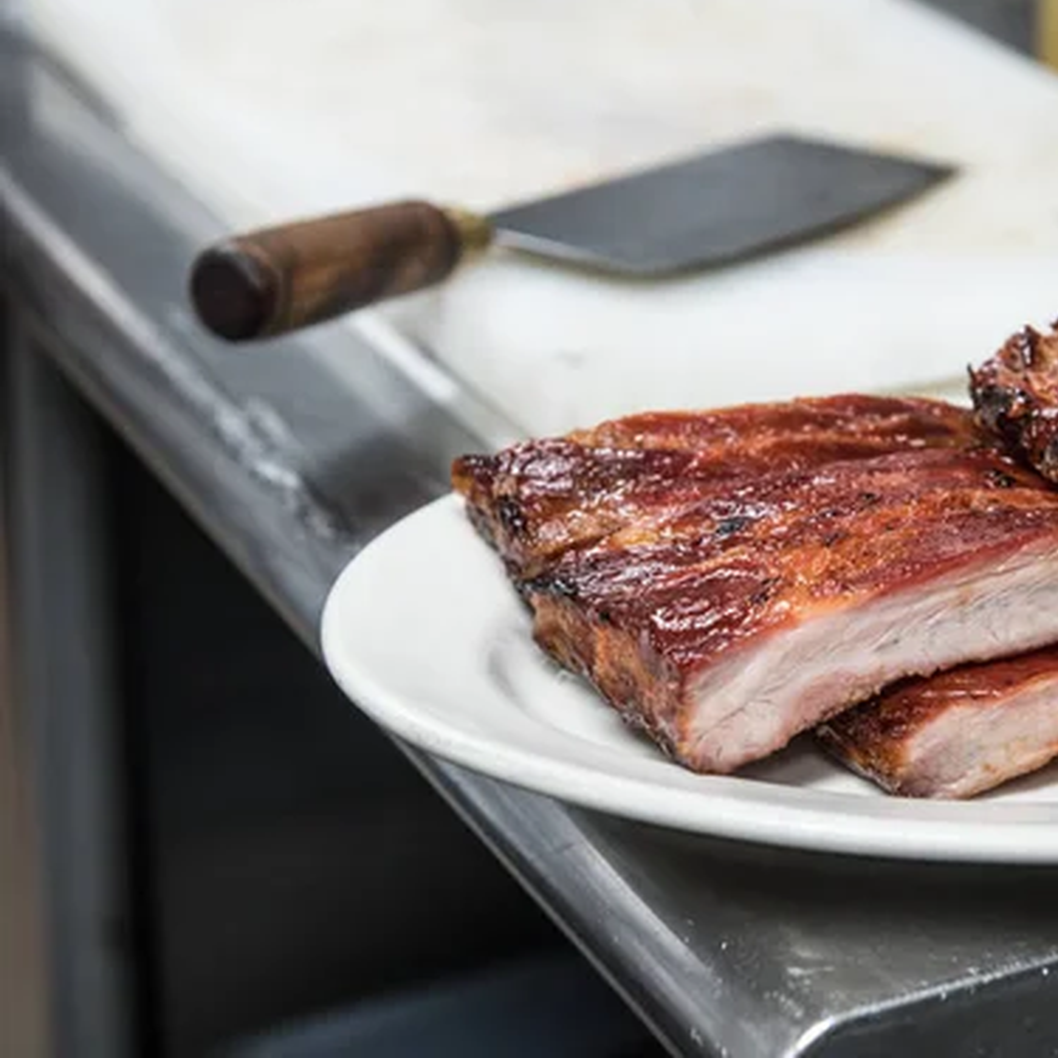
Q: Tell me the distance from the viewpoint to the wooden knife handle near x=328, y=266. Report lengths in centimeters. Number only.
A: 111.9
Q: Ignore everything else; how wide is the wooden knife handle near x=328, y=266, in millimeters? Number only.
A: 30
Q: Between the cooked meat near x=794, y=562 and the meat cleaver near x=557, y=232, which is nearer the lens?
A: cooked meat
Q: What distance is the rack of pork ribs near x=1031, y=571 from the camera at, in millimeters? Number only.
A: 858
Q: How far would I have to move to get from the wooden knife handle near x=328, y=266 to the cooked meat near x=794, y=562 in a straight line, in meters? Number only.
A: 0.311
